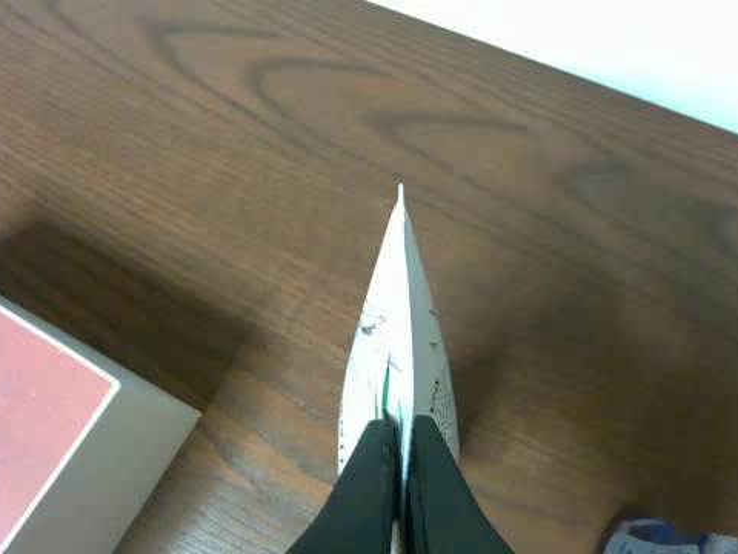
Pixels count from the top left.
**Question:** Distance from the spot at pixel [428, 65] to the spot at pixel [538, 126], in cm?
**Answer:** Approximately 9.6 centimetres.

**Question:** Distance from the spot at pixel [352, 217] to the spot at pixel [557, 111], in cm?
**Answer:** Approximately 16.9 centimetres.

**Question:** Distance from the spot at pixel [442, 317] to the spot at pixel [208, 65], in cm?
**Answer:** Approximately 26.0 centimetres.

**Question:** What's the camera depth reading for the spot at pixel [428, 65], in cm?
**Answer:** About 37.2 centimetres.

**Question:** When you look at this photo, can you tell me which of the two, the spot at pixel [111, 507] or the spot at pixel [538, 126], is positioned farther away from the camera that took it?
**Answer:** The farther one is the spot at pixel [538, 126].

